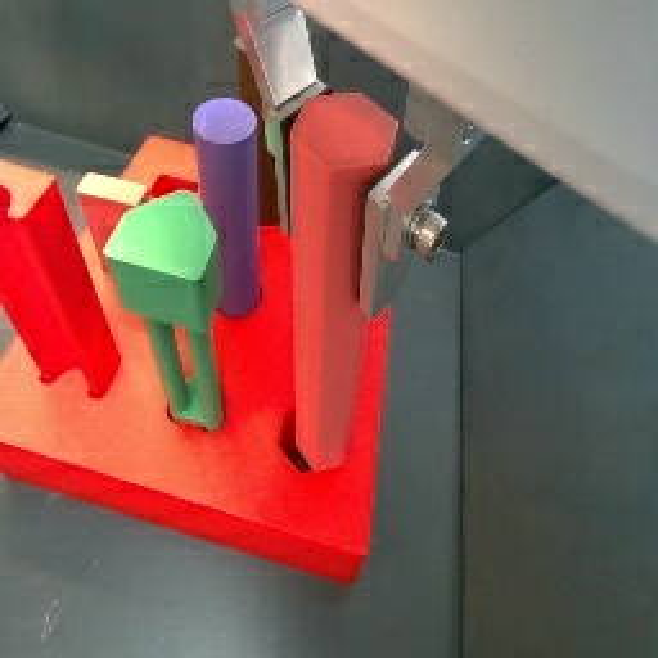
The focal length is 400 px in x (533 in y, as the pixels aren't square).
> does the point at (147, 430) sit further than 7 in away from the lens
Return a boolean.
True
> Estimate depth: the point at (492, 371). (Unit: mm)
307 mm
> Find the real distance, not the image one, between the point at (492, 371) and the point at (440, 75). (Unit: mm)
266 mm
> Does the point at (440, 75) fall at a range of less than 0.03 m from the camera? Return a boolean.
False
